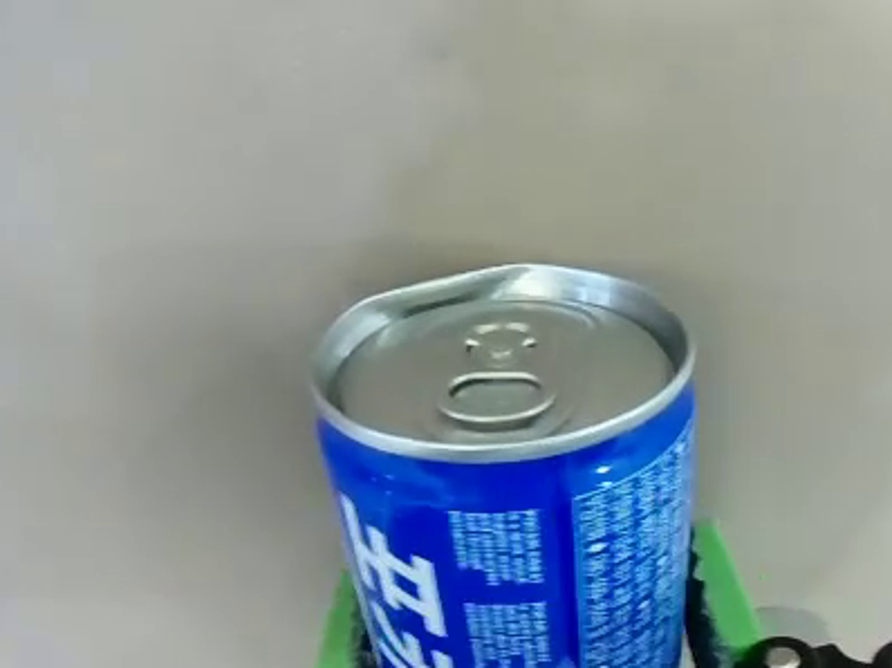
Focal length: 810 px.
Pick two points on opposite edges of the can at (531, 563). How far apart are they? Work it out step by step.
Real size ≈ 4.8 cm
Opposite edges: (350, 563), (686, 563)
Size in the image = 686 - 350 = 336 px
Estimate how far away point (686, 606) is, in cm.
13.4
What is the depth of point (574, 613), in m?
0.104
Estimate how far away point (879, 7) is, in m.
0.118
